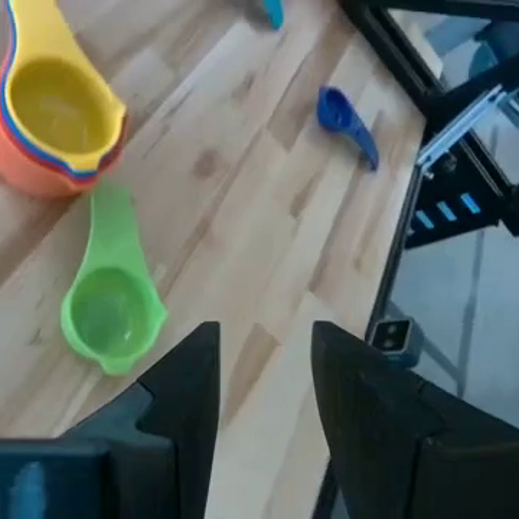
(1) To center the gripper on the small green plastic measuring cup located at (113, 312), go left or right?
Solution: left
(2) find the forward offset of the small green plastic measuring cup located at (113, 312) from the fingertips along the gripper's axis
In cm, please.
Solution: 20.9 cm
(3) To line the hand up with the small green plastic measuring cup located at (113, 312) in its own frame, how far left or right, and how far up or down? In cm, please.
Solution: left 9.5 cm; down 9.3 cm
